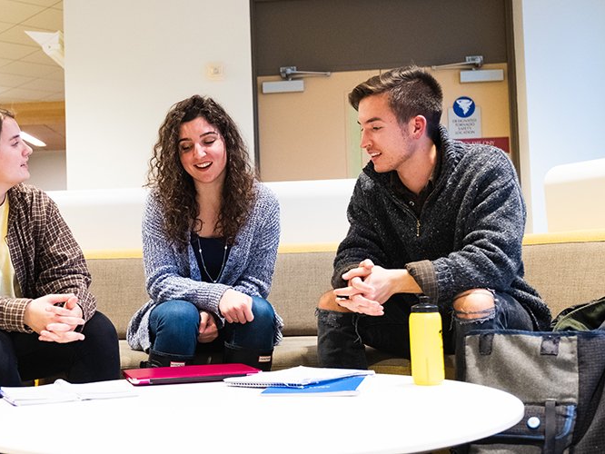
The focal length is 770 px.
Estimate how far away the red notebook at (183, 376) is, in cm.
170.7
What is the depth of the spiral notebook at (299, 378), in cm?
156.5
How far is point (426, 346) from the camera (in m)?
1.549
